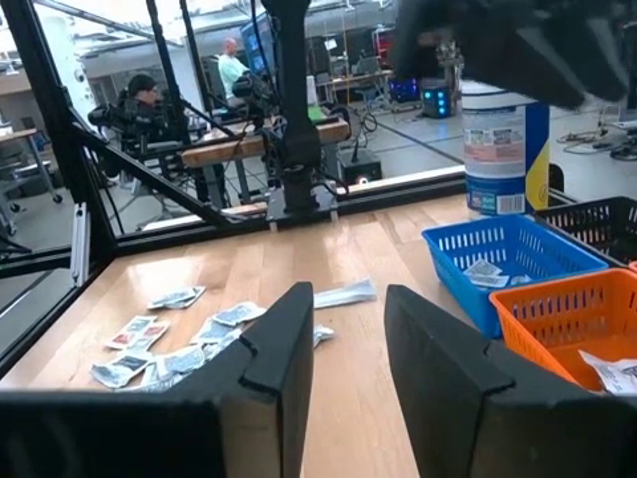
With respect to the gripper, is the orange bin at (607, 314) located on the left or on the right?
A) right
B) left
A
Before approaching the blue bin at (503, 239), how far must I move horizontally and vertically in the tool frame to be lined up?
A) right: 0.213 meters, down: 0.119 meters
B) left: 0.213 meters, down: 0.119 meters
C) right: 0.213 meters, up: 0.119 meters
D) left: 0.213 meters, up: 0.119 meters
A
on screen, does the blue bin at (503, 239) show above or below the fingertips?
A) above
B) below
A
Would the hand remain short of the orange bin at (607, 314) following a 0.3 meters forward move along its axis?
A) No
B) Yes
A
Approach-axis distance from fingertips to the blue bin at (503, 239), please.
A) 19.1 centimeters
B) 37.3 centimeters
B
